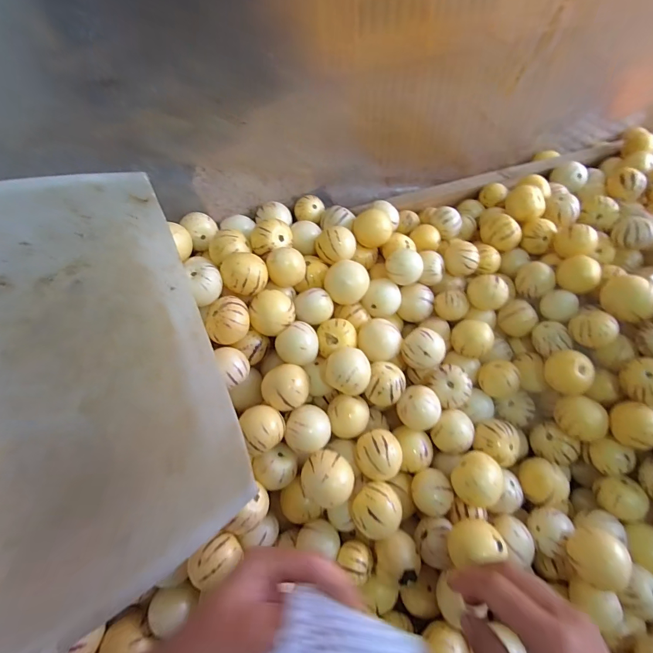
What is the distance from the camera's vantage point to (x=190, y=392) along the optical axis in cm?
36.4

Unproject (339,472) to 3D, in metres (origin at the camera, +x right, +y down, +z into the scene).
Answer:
(0.015, 0.147, 0.386)

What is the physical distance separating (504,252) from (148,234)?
45.0 centimetres

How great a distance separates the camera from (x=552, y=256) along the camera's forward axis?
0.489 meters

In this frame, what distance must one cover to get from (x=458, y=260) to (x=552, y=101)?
1.045ft

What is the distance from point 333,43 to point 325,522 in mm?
550

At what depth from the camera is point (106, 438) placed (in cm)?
37.9

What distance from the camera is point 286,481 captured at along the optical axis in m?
0.405

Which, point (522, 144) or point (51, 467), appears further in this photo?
point (522, 144)

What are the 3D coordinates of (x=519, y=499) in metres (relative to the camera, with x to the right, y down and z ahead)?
(0.209, 0.185, 0.402)

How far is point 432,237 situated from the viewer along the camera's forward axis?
50.4cm

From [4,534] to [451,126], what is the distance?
71.7 centimetres

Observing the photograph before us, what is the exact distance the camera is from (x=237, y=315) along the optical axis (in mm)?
402

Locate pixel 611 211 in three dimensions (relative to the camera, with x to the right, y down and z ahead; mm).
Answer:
(404, -164, 498)

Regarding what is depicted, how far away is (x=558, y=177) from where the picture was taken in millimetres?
558

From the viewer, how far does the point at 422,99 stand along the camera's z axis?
1.701ft

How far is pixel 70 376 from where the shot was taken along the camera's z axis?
0.397 m

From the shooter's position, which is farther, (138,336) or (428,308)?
(428,308)

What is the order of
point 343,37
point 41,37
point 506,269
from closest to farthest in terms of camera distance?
point 343,37 < point 506,269 < point 41,37

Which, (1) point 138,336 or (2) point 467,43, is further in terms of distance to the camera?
(2) point 467,43

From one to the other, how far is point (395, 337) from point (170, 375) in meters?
0.249

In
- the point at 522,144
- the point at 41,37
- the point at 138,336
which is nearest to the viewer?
the point at 138,336

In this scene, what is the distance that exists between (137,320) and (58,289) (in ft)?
0.348
